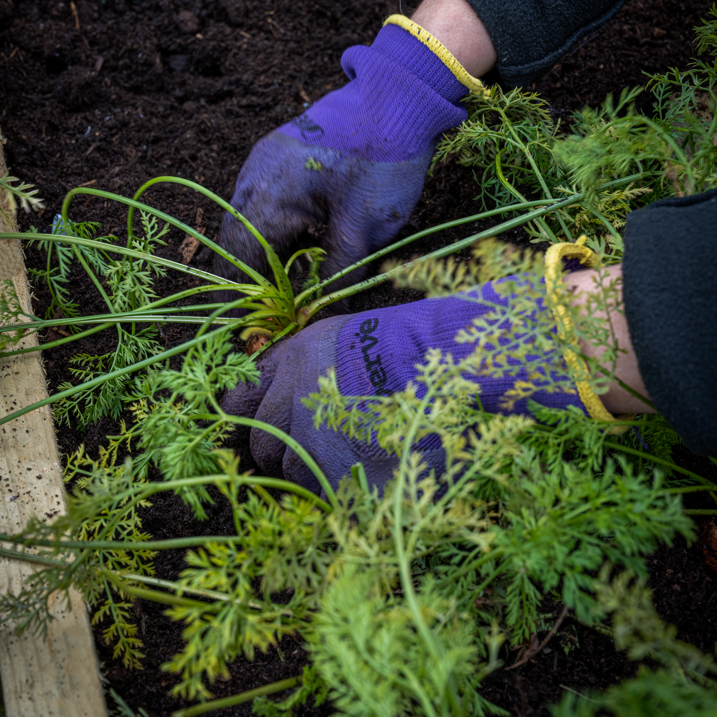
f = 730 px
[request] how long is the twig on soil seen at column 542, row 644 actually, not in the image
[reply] 4.0cm
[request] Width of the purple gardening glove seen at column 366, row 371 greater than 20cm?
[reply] no
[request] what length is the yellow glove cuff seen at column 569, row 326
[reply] 8.5cm
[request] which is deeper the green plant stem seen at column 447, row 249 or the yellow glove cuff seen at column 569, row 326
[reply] the green plant stem
